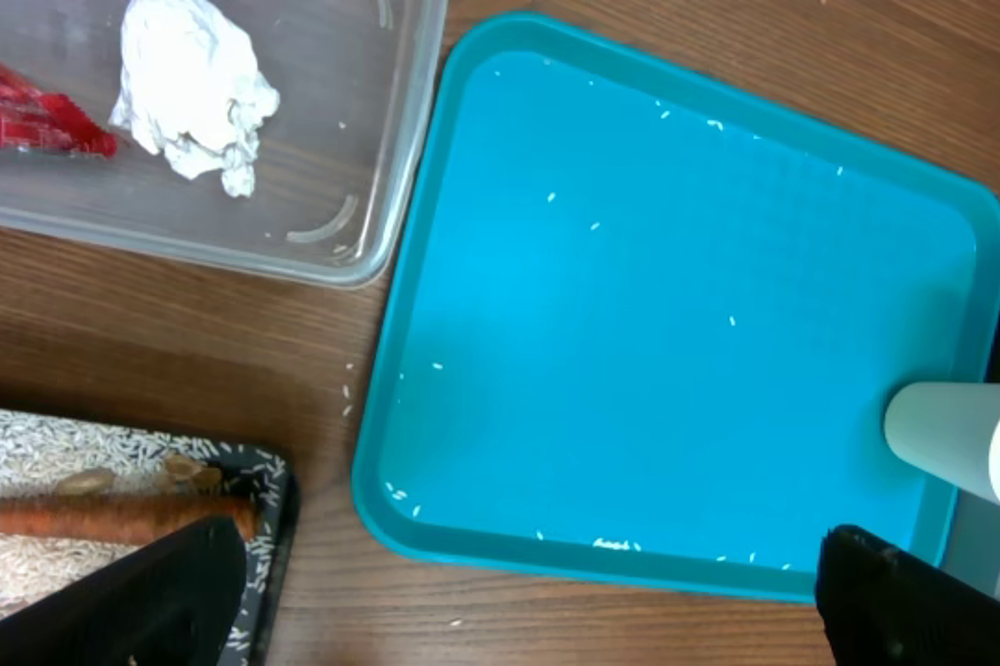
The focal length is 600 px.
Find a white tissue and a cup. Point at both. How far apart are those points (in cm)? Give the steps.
White tissue: pixel (195, 102), depth: about 25.7 cm
Cup: pixel (995, 435), depth: about 33.5 cm
Gap in the image plane: about 43.5 cm
Depth gap = 33.5 - 25.7 = 7.8 cm
Straight-line distance = sqrt(gap in the image plane^2 + depth gap^2) = sqrt(43.5^2 + 7.8^2) = 44.2 cm
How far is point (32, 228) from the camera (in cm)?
23.7
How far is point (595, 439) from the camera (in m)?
0.362
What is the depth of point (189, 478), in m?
0.299
